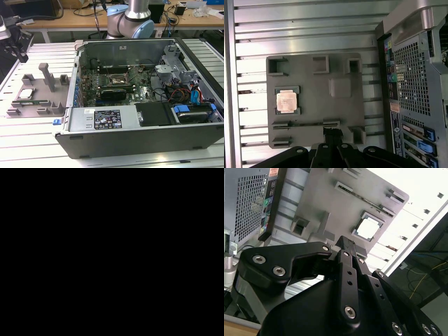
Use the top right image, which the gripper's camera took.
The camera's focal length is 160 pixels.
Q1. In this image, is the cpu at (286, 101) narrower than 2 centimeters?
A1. no

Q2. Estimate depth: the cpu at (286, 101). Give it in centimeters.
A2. approx. 33.4 centimeters

